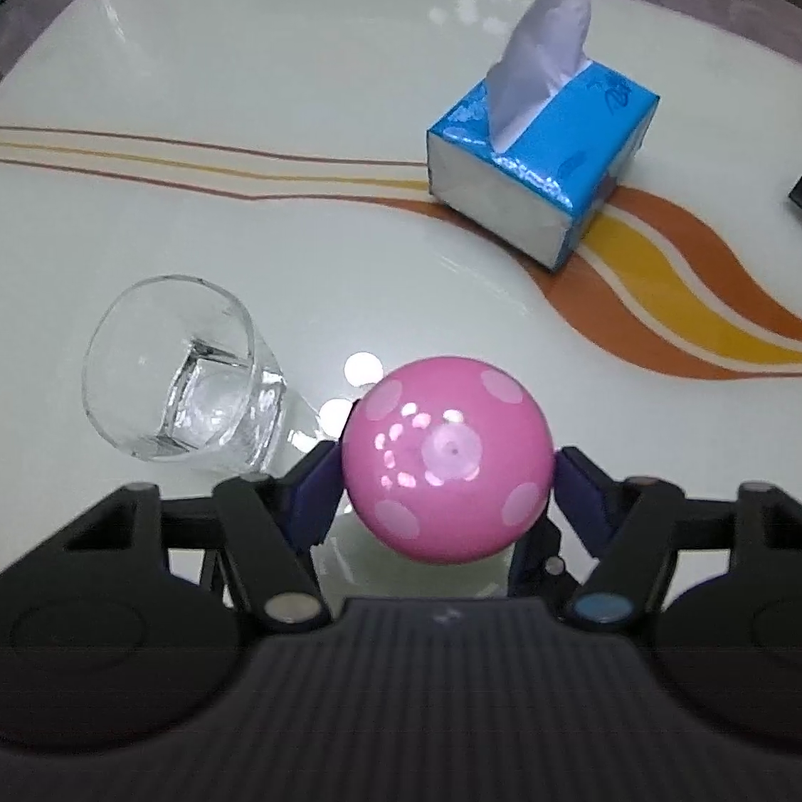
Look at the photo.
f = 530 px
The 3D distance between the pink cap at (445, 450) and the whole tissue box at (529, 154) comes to 199mm.
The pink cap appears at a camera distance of 125mm.
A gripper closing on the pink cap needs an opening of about 55mm.
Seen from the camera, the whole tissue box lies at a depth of 273mm.
